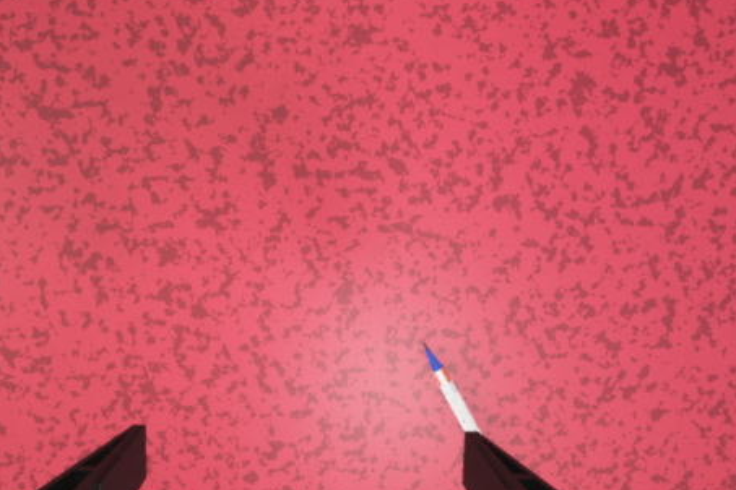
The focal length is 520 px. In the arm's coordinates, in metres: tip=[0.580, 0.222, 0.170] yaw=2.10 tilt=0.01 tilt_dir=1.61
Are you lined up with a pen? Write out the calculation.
Pen: at (450, 393)
Spot straight below the gripper: (304, 345)
Offset right in the image ≈ 0.076 m
Offset up in the image ≈ -0.022 m
Image right, in the arm's axes = (cos(yaw), sin(yaw)) = (cos(2.10), sin(2.10)) = (-0.505, 0.863)
Image up, in the arm's axes = (-sin(yaw), cos(yaw)) = (-0.863, -0.505)
Move = offset right × image right + offset up × image up = 0.076 × (-0.505, 0.863) + (-0.022) × (-0.863, -0.505) = (-0.019, 0.077) m
Goal = tip + move = (0.580, 0.222) + (-0.019, 0.077) = (0.561, 0.299) m
Length of the move = √((-0.019)² + 0.077²) = 0.079 m
Lined up (within 0.02 m)? 0.079 ≥ 0.02, so no
